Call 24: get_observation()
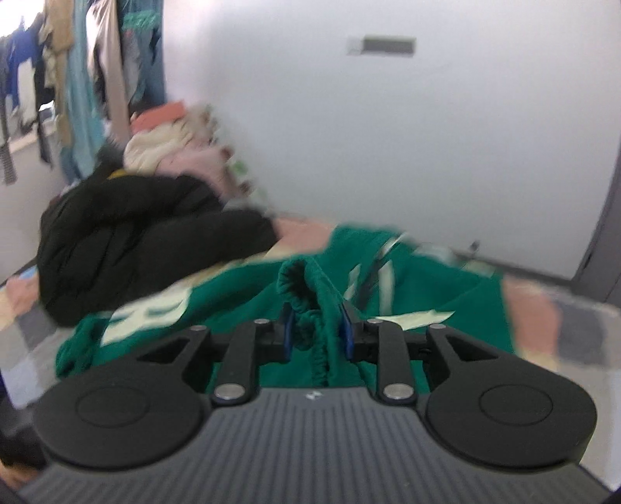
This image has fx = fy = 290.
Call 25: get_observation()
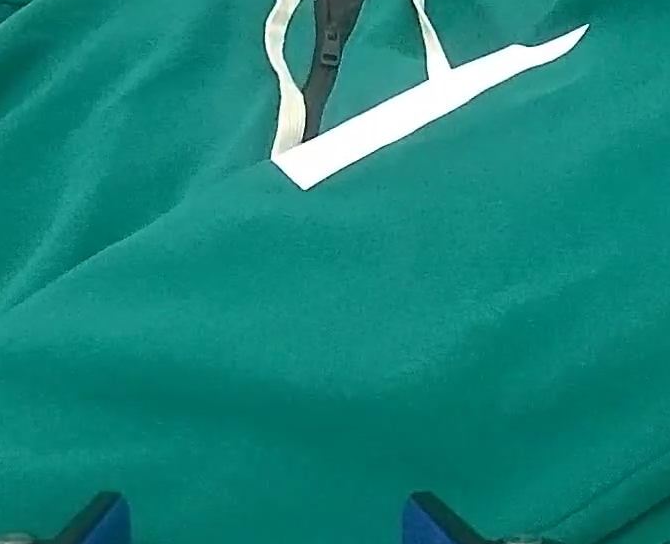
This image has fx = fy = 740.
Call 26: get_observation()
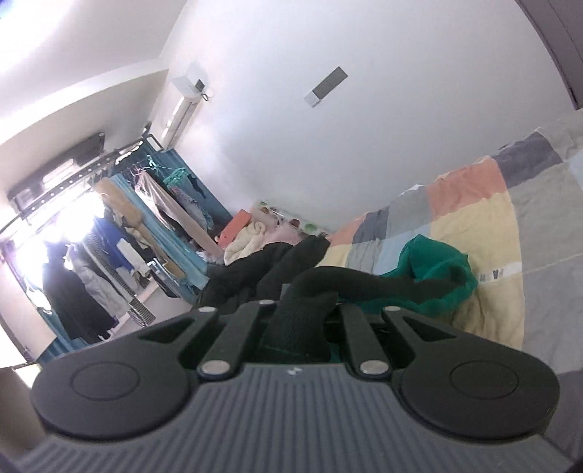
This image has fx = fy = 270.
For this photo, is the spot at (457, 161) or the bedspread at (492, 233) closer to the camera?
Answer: The bedspread at (492, 233)
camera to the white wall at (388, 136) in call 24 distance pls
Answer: Roughly 1.425 m
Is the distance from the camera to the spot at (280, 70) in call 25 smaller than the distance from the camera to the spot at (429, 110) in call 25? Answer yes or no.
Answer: No
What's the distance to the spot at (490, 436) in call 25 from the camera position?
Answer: Roughly 0.200 m
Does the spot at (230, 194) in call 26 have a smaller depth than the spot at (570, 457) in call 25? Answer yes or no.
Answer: No
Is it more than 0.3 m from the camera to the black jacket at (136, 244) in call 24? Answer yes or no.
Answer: Yes
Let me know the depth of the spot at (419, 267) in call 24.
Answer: Roughly 0.581 m
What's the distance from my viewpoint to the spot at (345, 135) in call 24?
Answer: Roughly 1.511 m
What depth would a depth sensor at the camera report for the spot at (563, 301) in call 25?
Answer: Roughly 0.226 m
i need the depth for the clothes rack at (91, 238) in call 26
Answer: Roughly 1.662 m
